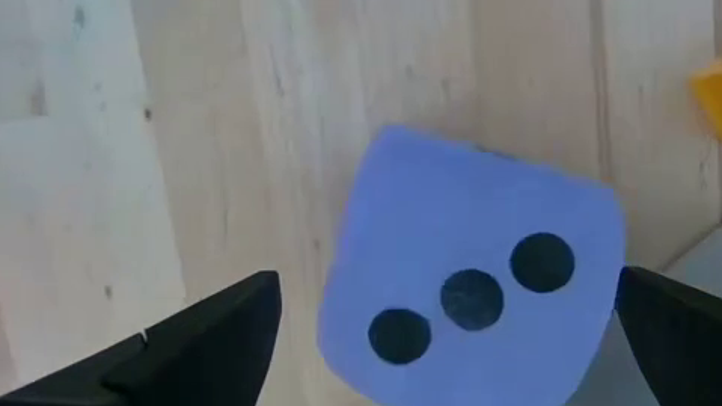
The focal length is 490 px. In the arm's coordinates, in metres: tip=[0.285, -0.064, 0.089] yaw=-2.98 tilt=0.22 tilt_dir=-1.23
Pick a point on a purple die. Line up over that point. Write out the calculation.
Purple die: at (471, 298)
Going straight down, the gripper lands at: (442, 262)
Error right in the image ≈ 0.008 m
Error up in the image ≈ -0.009 m
Image right, in the arm's axes = (cos(yaw), sin(yaw)) = (cos(-2.98), sin(-2.98)) = (-0.987, -0.161)
Image up, in the arm's axes = (-sin(yaw), cos(yaw)) = (0.161, -0.987)
Move = error right × image right + error up × image up = 0.008 × (-0.987, -0.161) + (-0.009) × (0.161, -0.987) = (-0.009, 0.008) m
Target = tip + move = (0.285, -0.064) + (-0.009, 0.008) = (0.276, -0.056) m
Length of the move = √((-0.009)² + 0.008²) = 0.012 m
Lined up to begin with (within 0.02 m)? 0.012 < 0.02, so yes
